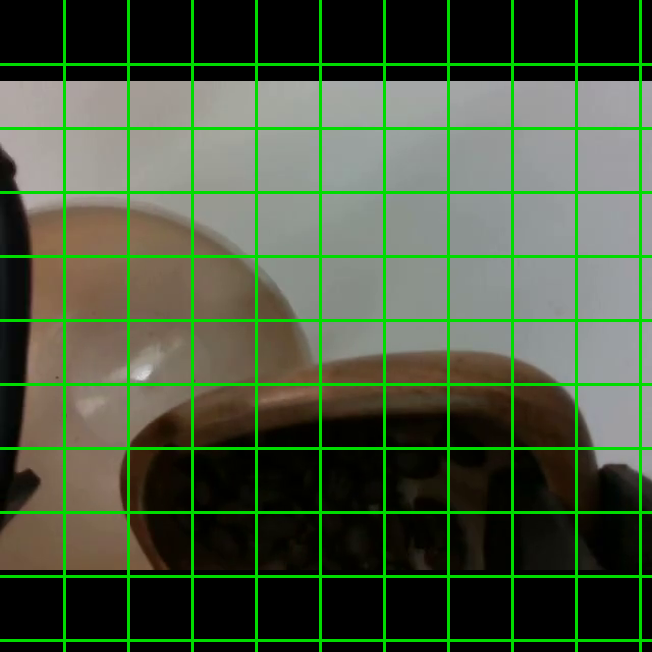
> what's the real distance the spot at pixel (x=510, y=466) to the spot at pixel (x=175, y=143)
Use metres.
0.346 m
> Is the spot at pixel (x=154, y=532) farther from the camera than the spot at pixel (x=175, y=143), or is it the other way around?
the spot at pixel (x=175, y=143)
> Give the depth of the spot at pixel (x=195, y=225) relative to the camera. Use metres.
0.394 m
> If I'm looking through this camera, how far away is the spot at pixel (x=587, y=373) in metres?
0.392 m
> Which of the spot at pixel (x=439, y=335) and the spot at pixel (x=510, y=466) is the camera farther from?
the spot at pixel (x=439, y=335)
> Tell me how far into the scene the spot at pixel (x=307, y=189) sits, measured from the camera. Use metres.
0.398 m
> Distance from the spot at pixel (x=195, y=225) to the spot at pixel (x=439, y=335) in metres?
0.169 m
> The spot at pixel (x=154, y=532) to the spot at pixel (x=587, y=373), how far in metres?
0.330 m
